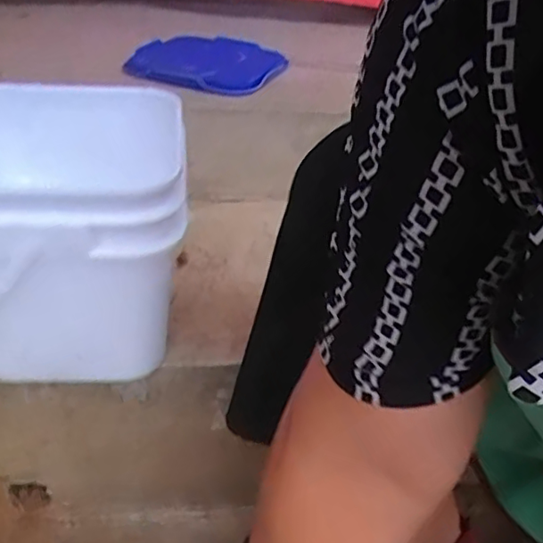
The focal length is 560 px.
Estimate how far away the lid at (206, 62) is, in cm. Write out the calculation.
Endpoints: (135, 50), (278, 75)
Physical size ~ 20.7 cm
Apparent size = sqrt((278 - 135)**2 + (75 - 50)**2) = 145 px
Depth = focal length * physical size / apparent size = 560 * 20.7 / 145 = 79.9 cm
